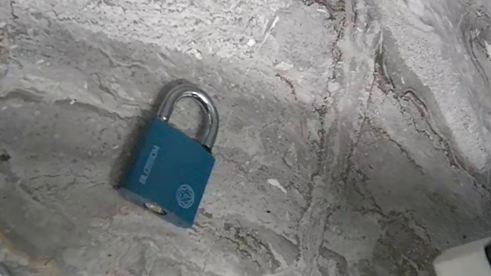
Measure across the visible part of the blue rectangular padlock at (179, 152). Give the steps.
Physical size ≈ 3.8 cm
Edges: (136, 137), (214, 164)
Size in pixels = √((214 − 136)² + (164 − 137)²) = 83 px
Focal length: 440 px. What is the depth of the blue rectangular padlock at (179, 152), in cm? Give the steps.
Depth = focal length × physical size / size in pixels = 440 × 3.8 / 83 = 20.1 cm
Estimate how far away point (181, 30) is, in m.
0.23
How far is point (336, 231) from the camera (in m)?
0.27
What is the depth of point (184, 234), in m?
0.21
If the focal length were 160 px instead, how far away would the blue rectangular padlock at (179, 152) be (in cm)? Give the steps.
Depth = focal length × physical size / size in pixels = 160 × 3.8 / 83 = 7.3 cm
